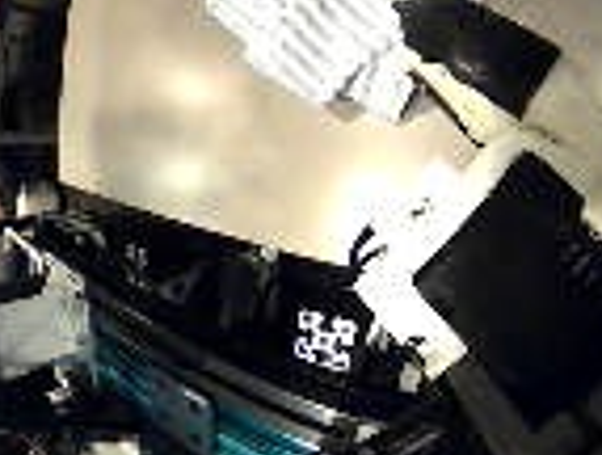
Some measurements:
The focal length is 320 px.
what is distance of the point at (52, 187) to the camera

1.612 m.

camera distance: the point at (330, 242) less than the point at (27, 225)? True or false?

True.

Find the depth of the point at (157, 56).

0.302 m.

